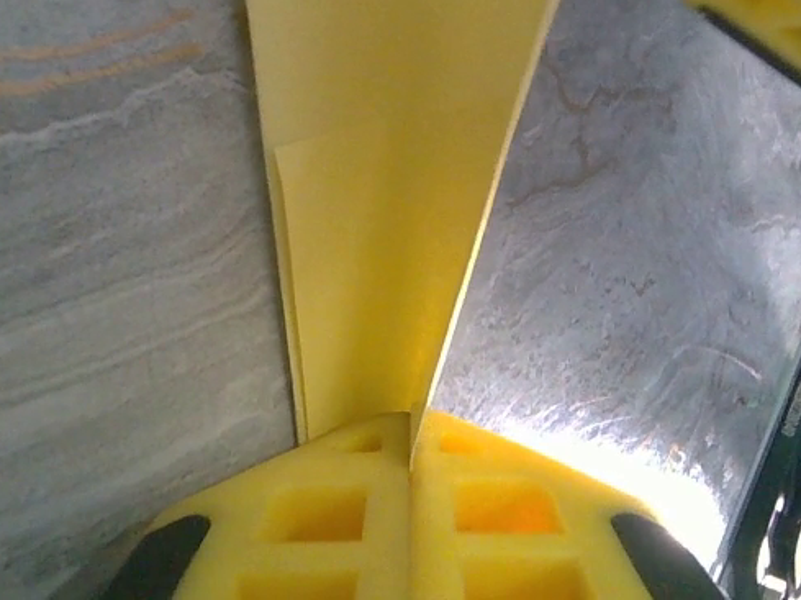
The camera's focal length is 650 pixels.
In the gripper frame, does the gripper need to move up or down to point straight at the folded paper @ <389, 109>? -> up
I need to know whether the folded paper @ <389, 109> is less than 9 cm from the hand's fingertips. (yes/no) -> yes
